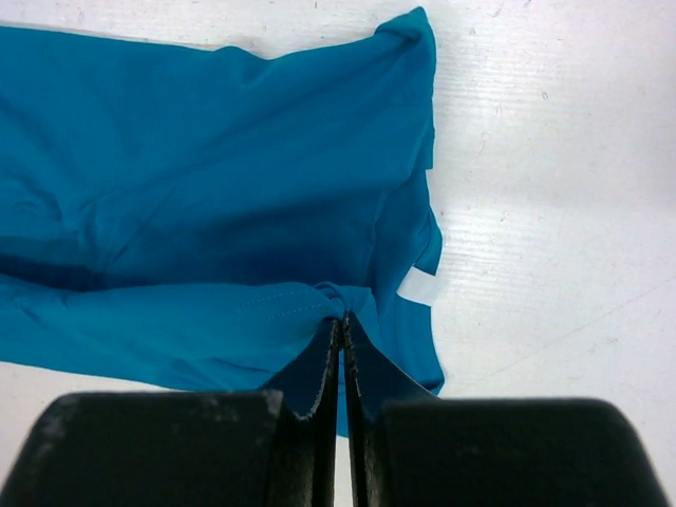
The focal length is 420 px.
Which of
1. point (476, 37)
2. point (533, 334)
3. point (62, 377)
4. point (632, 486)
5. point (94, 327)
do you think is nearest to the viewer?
point (632, 486)

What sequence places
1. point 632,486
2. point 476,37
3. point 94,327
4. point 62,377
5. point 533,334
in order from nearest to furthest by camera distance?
point 632,486, point 476,37, point 94,327, point 533,334, point 62,377

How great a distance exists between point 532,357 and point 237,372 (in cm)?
19.5

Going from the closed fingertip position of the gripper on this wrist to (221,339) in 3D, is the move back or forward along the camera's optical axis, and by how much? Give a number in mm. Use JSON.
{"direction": "forward", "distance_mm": 63}

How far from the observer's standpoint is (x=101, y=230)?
0.24m

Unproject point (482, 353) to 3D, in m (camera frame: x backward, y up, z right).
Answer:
(-0.276, -0.062, 0.090)

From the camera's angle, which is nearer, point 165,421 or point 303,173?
point 165,421

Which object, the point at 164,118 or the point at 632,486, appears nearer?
the point at 632,486

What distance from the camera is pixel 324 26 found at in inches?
8.10

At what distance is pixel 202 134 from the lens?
0.22 m

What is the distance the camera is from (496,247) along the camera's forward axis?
0.812ft

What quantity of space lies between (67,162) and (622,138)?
30.6 cm

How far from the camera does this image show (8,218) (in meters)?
0.24

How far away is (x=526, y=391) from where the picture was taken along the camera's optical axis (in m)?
0.29

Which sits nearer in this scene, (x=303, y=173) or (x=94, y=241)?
(x=303, y=173)

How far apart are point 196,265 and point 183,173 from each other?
0.06 m

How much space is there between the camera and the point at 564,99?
0.706ft

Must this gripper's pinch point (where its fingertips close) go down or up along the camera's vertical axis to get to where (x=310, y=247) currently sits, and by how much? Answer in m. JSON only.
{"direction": "up", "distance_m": 0.025}

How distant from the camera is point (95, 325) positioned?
0.789ft

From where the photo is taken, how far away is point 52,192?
0.772 feet

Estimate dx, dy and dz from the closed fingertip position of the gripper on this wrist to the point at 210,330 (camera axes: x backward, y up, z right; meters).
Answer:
(-0.060, -0.017, -0.067)

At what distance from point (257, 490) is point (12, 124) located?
27.7 centimetres

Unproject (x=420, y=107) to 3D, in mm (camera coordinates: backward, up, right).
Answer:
(-197, 73, 35)

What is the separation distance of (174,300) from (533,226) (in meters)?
0.20

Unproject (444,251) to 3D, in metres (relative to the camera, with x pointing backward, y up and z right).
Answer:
(-0.249, 0.005, 0.059)

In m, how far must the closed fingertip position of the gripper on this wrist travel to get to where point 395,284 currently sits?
0.10

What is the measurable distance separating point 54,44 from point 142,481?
25.6cm
